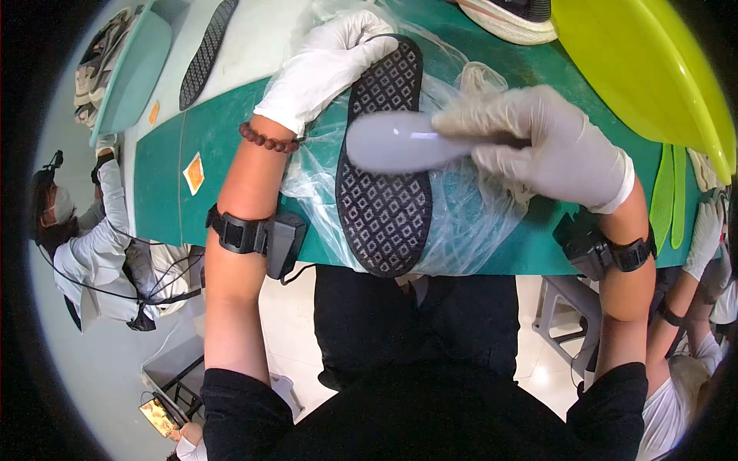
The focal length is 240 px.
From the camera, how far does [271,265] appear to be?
21.5 cm

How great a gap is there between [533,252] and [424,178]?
0.138 m

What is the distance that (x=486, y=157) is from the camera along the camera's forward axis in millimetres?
161

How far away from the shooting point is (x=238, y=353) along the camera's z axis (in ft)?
0.588

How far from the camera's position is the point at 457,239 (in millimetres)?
220

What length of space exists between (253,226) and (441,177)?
0.186 metres

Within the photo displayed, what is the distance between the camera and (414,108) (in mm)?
201

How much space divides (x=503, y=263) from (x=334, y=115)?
0.229 m

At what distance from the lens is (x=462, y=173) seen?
0.207 meters

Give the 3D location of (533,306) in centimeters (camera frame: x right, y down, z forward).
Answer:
(71.1, 38.2, 94.4)

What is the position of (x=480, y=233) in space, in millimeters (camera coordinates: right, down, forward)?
(90, 5, 216)

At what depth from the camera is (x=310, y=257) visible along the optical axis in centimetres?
24.8

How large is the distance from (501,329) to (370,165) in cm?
36.2

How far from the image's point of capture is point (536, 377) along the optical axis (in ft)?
3.233

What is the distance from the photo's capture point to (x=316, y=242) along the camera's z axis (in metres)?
0.243

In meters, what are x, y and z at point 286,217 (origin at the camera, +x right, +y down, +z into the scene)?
(-0.096, -0.010, 0.209)
